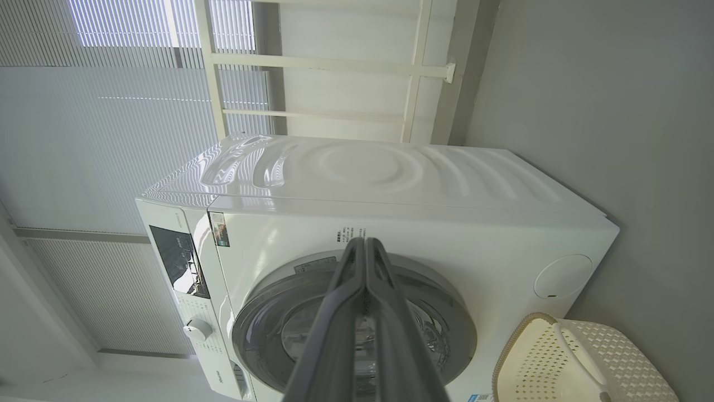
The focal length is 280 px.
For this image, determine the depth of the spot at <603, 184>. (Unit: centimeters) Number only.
44.5
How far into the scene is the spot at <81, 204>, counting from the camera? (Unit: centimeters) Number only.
140.5
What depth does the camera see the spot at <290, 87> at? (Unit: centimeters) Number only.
106.1
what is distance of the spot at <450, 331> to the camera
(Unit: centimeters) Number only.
43.4
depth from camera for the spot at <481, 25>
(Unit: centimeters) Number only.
79.5
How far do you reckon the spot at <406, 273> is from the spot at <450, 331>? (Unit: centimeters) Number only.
13.2
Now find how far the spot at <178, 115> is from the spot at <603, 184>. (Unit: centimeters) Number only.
143.9
